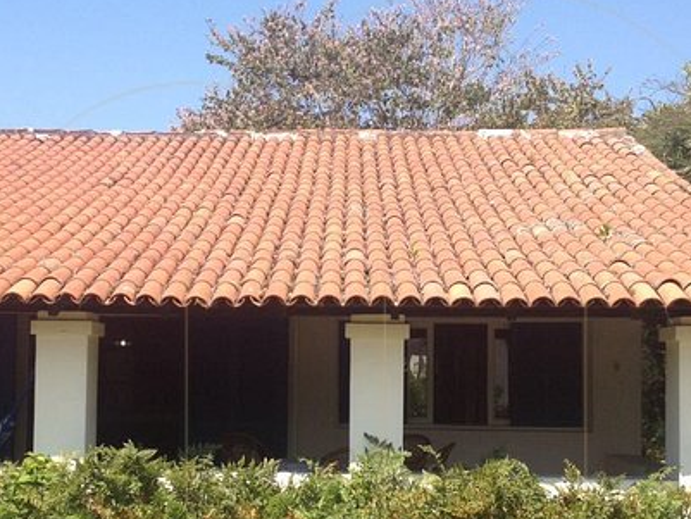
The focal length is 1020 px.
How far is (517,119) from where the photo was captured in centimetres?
2549

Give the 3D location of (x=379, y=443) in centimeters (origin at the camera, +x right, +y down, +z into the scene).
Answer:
(29, 157, 866)

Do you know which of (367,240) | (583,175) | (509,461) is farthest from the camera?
(583,175)

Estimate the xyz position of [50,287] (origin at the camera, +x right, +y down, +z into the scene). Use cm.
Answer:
(-260, 24, 888)

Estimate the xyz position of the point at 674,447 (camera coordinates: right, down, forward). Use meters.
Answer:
(2.88, 1.65, 9.08)

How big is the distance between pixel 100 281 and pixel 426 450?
337 centimetres

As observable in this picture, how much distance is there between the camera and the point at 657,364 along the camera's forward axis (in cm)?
1345

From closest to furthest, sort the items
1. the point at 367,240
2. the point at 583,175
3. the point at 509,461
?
the point at 509,461 → the point at 367,240 → the point at 583,175

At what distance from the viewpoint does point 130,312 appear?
9.02 meters

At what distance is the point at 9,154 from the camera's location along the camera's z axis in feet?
46.0

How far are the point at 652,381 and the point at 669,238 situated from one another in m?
3.92

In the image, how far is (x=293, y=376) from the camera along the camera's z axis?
1277 centimetres

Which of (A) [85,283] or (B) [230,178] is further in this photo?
(B) [230,178]

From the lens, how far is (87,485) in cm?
799

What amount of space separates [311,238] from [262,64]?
1678cm

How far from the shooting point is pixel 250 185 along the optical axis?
41.4 feet

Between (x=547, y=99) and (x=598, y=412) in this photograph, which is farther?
(x=547, y=99)

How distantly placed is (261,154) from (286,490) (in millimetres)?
7013

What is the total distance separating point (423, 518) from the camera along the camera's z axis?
7763mm

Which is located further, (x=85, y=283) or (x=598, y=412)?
(x=598, y=412)

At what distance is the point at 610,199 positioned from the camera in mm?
11563

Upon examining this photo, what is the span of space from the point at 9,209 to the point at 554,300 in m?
6.30

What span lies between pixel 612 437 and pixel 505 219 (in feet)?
11.4
